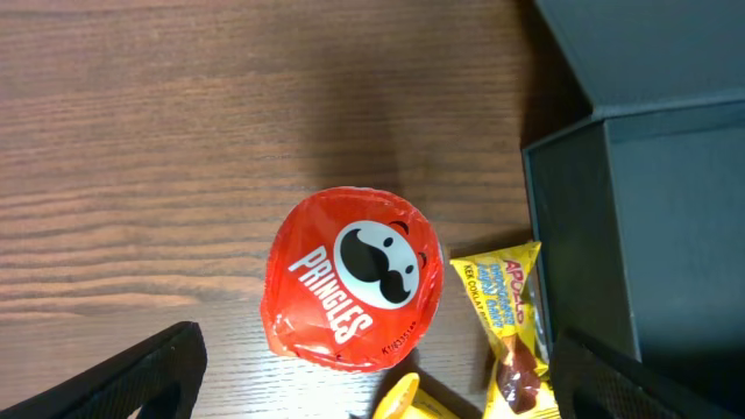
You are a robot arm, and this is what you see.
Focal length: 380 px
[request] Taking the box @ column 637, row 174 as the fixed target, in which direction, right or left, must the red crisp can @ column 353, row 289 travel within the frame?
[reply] right
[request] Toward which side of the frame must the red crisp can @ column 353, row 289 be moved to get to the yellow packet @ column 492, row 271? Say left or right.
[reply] right
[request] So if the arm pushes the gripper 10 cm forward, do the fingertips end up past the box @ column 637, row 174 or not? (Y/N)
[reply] N
